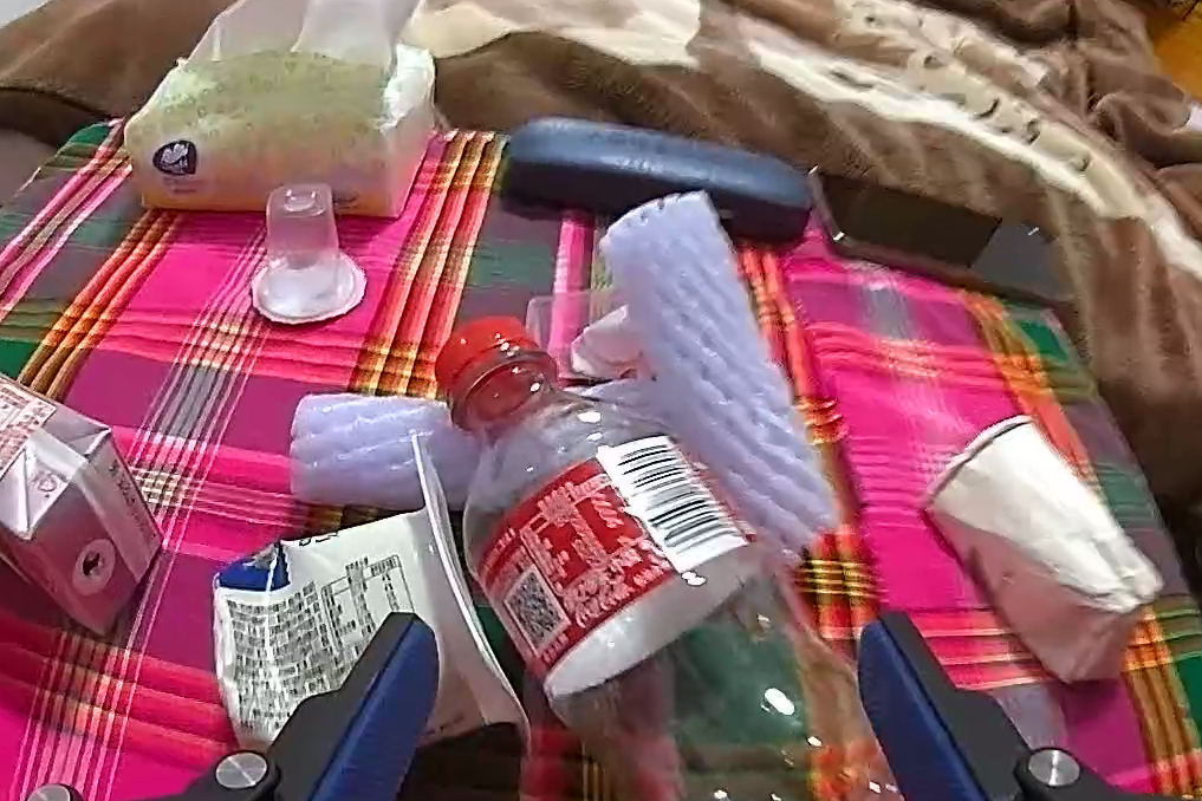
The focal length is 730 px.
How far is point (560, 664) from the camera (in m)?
0.14
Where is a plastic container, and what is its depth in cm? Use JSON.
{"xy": [664, 633], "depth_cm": 13.5}
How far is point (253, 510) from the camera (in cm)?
19.1
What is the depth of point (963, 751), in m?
0.08
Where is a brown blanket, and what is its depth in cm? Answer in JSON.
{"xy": [731, 20], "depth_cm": 81.6}
